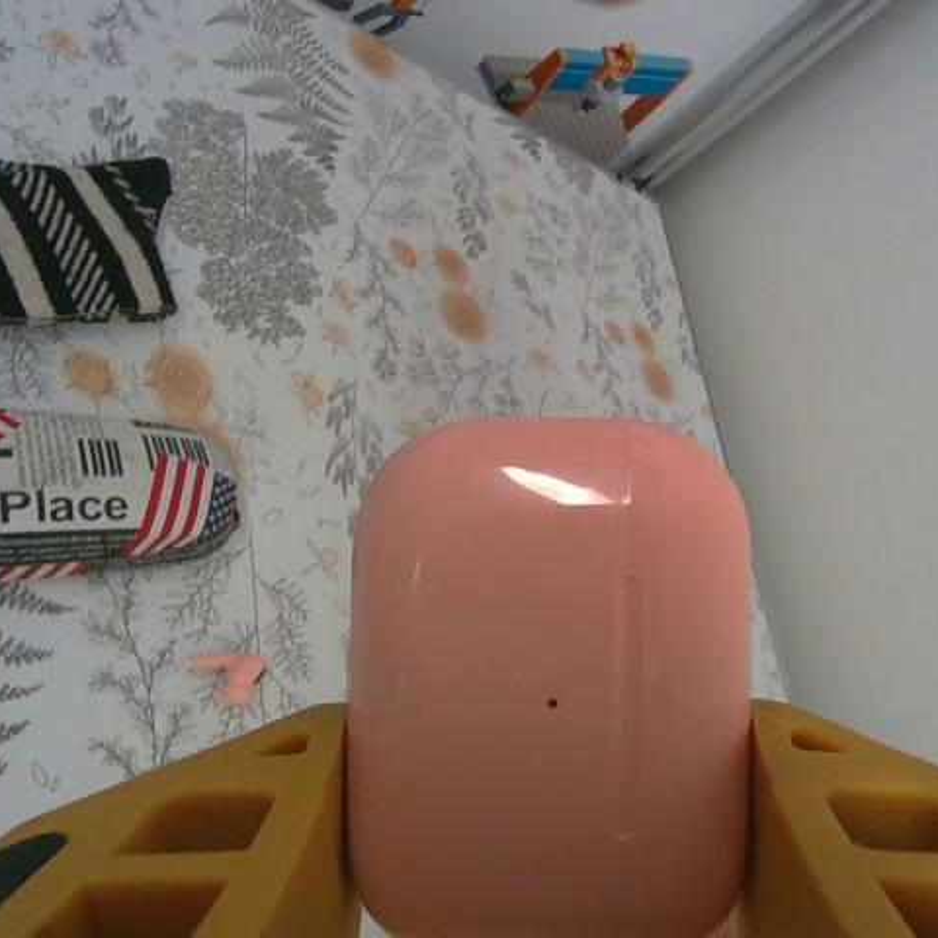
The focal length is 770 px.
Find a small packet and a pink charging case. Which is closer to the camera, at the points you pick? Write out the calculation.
Small packet: at (26, 493), depth ≈ 27.2 cm
Pink charging case: at (548, 743), depth ≈ 7.7 cm
Compare the depths: 7.7 < 27.2
Closer: pink charging case
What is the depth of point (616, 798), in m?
0.077
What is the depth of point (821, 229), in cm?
71.7
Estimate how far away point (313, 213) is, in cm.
46.3
